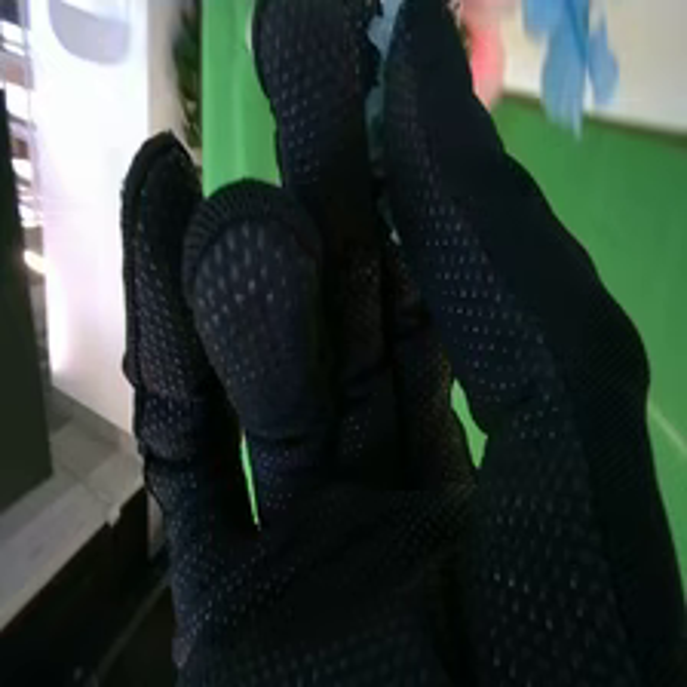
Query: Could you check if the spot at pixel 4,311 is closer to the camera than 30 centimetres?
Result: No
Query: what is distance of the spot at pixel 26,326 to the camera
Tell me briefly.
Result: 51.4 centimetres, roughly.
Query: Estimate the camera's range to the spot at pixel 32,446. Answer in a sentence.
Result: That's 54.7 centimetres.
